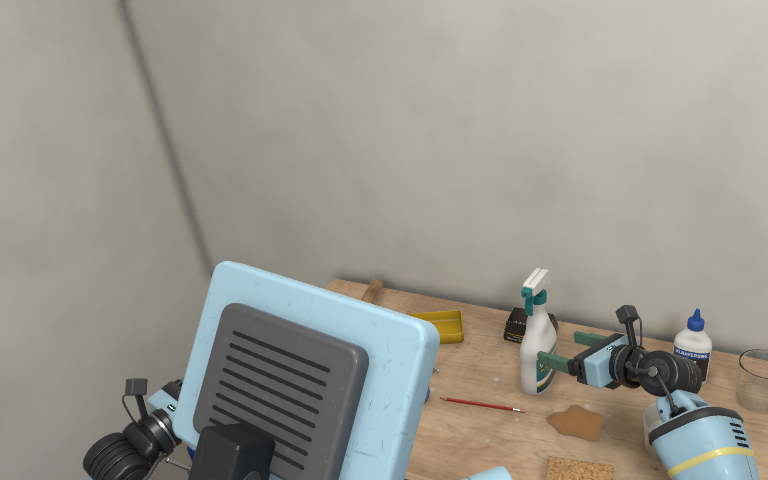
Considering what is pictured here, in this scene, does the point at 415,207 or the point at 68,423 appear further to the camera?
the point at 68,423

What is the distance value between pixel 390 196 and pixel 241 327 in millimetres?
881

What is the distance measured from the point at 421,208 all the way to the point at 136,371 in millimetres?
977

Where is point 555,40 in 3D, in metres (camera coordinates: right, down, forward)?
(0.319, -0.371, 1.189)

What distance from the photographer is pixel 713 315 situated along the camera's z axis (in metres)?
1.32

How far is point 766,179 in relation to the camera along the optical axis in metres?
1.14

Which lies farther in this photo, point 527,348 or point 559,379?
point 559,379

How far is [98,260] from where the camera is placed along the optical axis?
168.4cm

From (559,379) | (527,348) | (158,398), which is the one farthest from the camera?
(559,379)

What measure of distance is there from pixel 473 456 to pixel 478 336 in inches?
13.63

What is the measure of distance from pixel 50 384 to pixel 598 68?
1.47 metres

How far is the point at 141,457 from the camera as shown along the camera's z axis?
2.949 ft

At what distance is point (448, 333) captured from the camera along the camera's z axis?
150.5 cm

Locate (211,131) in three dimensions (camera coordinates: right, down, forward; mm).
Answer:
(-466, -293, 1731)

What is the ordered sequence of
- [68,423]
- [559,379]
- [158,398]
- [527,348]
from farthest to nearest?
[68,423], [559,379], [527,348], [158,398]

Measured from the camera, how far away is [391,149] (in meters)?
1.49

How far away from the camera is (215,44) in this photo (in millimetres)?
1569

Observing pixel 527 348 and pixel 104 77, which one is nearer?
pixel 527 348

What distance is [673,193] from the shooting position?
4.045 ft

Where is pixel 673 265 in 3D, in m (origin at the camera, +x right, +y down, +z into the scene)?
(0.592, 0.052, 1.309)

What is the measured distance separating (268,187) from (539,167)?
2.478ft

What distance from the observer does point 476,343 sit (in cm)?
146.6

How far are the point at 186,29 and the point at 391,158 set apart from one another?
0.61 meters
